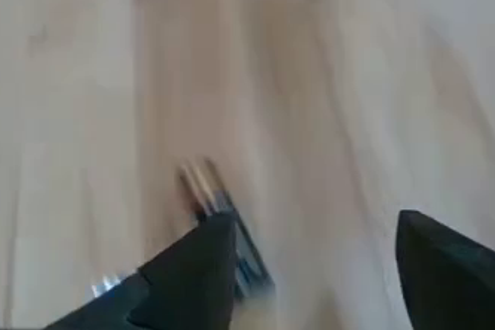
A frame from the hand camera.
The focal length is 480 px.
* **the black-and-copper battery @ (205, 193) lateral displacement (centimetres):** 3 to the left
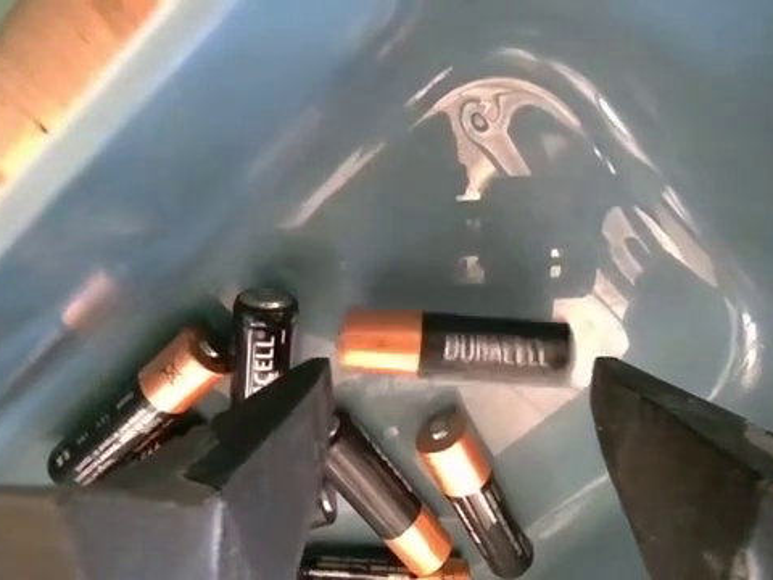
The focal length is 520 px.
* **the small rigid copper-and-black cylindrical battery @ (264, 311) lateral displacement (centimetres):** 4 to the left
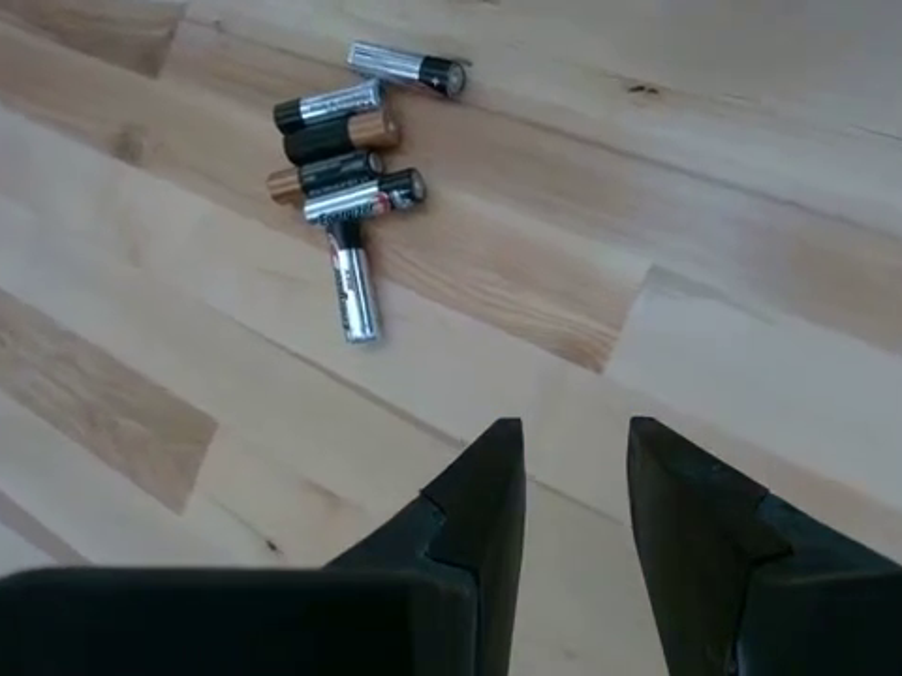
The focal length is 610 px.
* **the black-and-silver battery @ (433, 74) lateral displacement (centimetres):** 4 to the left
